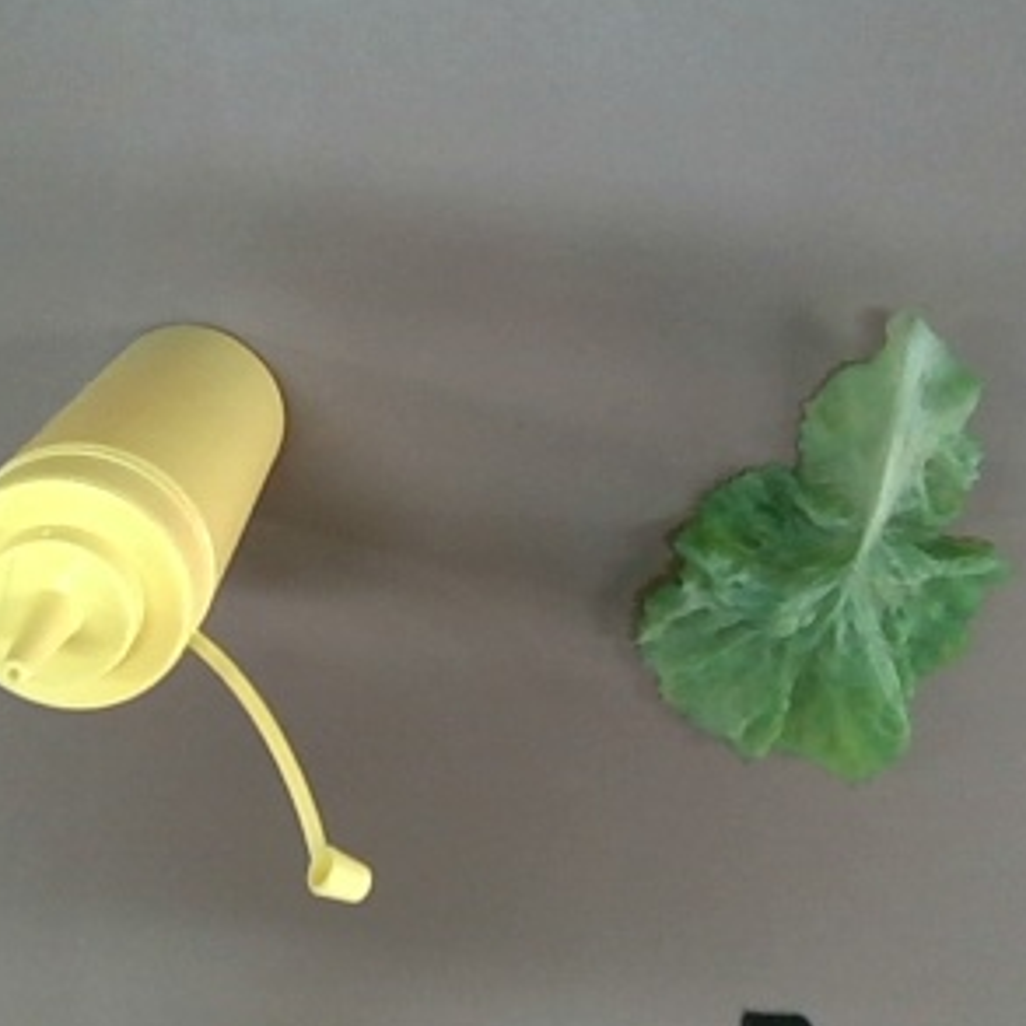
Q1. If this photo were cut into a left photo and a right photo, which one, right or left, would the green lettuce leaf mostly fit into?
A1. right

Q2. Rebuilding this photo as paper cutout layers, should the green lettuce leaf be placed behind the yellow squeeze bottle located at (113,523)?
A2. yes

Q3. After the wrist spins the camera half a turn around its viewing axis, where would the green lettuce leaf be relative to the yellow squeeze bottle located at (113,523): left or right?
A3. left

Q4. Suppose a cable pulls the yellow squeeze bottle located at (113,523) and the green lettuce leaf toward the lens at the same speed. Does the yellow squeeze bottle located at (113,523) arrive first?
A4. yes

